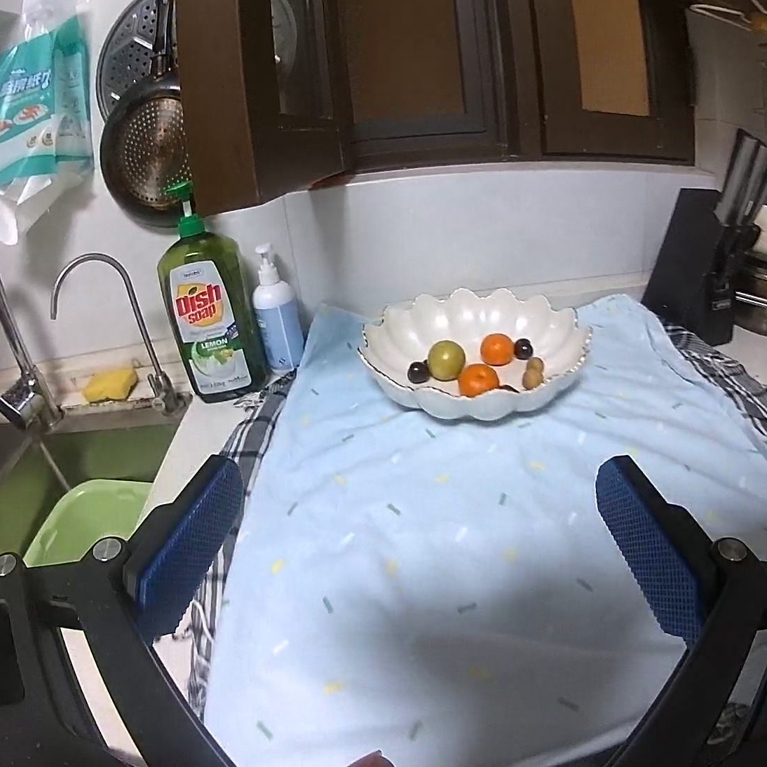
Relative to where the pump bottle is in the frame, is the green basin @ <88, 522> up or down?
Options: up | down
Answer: down
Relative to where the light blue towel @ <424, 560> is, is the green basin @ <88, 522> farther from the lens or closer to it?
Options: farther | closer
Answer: farther
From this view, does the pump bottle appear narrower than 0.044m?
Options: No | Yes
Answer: No
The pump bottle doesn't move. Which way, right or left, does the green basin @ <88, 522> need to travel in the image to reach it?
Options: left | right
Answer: right
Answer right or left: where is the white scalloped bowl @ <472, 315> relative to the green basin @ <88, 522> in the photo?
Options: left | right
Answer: right
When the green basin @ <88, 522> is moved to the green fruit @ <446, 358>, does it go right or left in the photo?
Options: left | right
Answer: right
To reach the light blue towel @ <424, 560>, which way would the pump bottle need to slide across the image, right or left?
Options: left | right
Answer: right
